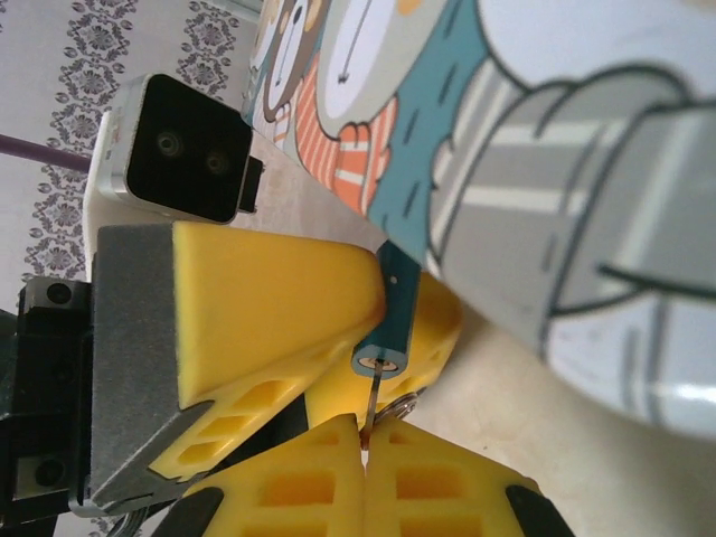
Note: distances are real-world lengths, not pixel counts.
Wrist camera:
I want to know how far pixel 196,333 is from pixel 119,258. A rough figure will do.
31 mm.
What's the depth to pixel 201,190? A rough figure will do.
156 mm.
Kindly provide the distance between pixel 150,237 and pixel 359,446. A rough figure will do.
55 mm.
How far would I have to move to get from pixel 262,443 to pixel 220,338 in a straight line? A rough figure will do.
76 mm.
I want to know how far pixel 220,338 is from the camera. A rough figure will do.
74 mm.
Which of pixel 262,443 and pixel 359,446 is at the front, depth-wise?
Pixel 359,446.
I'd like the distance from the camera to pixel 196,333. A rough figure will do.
73 mm.
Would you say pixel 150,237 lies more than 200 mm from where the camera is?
Nope.
